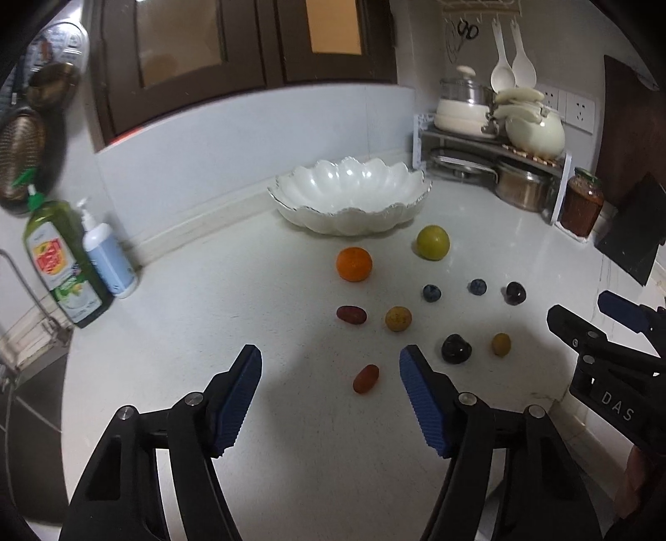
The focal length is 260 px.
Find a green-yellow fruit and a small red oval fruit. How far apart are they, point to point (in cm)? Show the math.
Green-yellow fruit: pixel (433, 243), depth ≈ 32.1 cm
Small red oval fruit: pixel (364, 382), depth ≈ 20.6 cm
Offset in the image plane ≈ 17.5 cm
Depth offset = 32.1 − 20.6 = 11.5 cm
Straight-line distance = √(offset in the image plane² + depth offset²) = √(17.5² + 11.5²) = 20.9 cm
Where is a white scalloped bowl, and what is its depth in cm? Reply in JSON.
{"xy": [348, 198], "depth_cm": 50.8}
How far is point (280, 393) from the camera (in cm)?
21.6
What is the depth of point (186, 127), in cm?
34.4
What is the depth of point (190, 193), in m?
0.420
